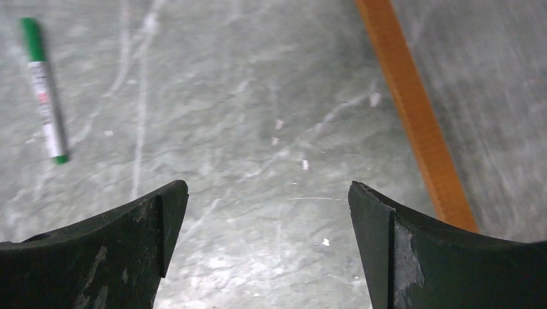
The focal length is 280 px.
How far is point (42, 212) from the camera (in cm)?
28.6
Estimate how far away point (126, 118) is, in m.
0.26
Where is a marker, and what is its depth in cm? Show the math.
Pixel: (29, 22)
Edges: (27, 17), (59, 163)
Apparent span = √((59 - 27)² + (163 - 17)²) = 149 px
Physical span ≈ 14.2 cm
Distance from the camera = focal length · physical span / apparent span = 280 · 14.2 / 149 = 26.7 cm
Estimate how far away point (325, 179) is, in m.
0.23
